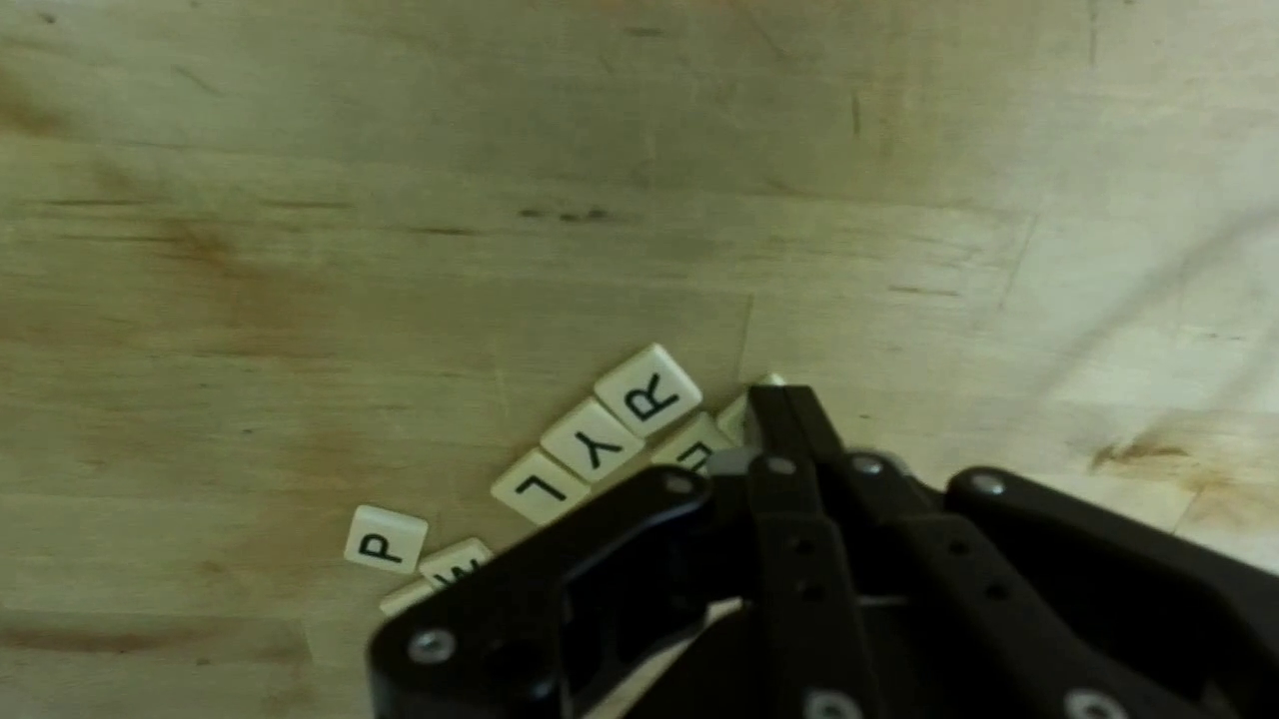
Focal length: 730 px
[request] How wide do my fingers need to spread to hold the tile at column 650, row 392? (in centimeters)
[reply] approx. 1.9 centimetres
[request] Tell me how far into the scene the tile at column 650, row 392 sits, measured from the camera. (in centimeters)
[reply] approx. 16.8 centimetres
